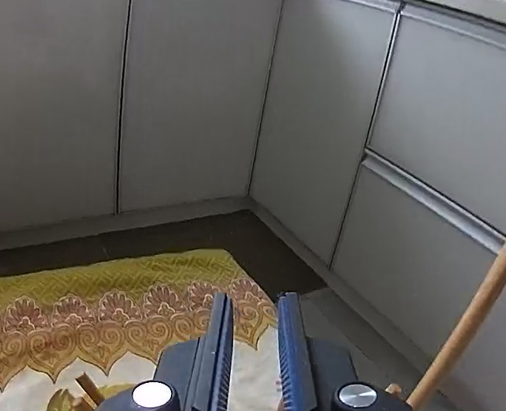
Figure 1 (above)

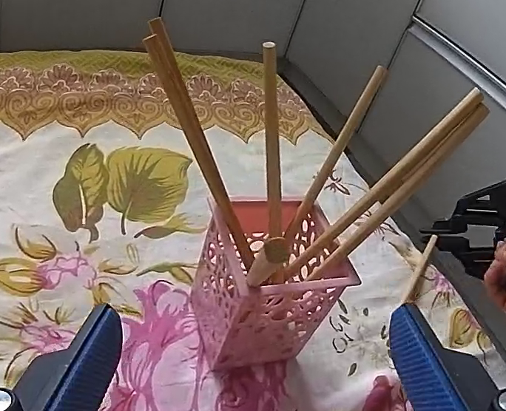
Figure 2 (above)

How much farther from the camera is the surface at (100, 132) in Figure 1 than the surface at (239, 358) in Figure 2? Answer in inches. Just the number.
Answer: 28.4
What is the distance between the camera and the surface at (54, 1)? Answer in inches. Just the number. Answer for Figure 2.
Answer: 35.3
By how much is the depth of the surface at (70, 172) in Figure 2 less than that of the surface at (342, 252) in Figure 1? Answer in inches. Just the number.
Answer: 26.0
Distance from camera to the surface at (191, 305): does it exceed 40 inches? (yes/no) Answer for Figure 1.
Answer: no
